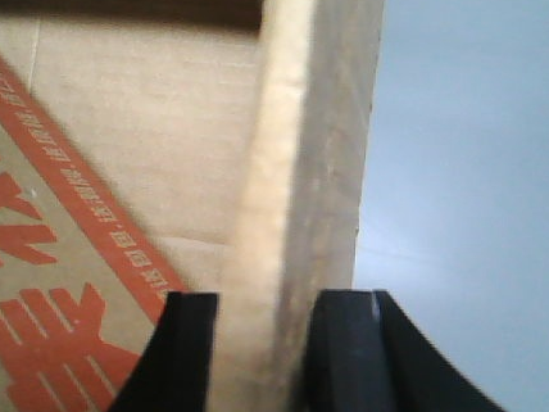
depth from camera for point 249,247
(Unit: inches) 3.2in
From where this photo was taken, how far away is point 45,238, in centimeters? 21.7cm
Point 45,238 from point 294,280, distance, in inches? 5.9in
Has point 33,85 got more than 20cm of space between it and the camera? yes
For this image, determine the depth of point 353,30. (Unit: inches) 5.0in
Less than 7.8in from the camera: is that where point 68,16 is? no
